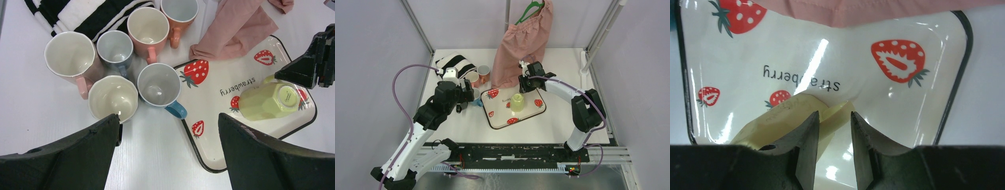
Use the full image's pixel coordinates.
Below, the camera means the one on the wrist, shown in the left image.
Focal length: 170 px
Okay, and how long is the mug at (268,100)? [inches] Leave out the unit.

5.0

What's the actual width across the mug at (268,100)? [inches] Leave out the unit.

3.0

